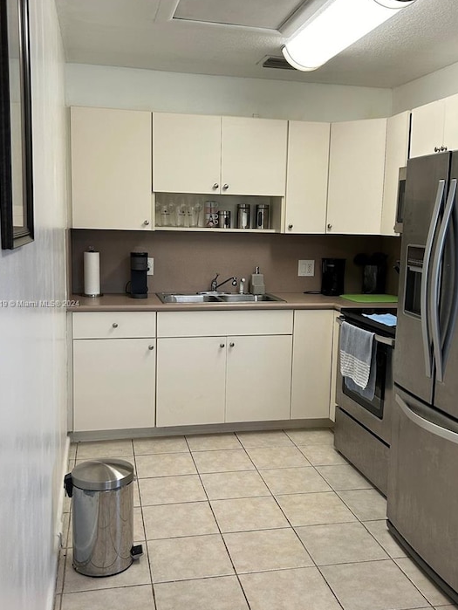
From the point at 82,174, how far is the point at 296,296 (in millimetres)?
1738

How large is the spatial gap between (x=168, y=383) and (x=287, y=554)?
1.58m

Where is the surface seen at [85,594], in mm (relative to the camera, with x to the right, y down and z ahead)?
(-562, 1139, 2433)

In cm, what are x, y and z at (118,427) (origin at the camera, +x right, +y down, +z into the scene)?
(-72, 79, 400)

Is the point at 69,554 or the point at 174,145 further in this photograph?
the point at 174,145

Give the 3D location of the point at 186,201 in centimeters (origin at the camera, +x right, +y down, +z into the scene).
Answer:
(-31, -75, 444)

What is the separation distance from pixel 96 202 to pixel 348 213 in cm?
173

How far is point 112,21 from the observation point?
3.27 meters

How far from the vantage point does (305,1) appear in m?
2.88

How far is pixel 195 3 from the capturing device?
2.91 meters

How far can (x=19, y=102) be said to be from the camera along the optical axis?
1.50 metres

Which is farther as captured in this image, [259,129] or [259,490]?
[259,129]

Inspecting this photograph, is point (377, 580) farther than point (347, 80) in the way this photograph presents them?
No

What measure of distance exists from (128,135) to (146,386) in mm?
1632

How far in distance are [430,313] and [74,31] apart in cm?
253

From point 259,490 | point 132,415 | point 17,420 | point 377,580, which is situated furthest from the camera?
point 132,415

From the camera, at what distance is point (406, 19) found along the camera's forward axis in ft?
10.2

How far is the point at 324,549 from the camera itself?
9.12ft

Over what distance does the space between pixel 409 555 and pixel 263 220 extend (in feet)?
8.33

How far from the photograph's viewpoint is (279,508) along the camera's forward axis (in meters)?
3.16

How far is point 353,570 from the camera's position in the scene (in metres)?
2.61

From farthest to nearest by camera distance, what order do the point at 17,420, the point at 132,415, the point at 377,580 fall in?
the point at 132,415 → the point at 377,580 → the point at 17,420

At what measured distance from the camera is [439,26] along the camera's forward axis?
319 centimetres
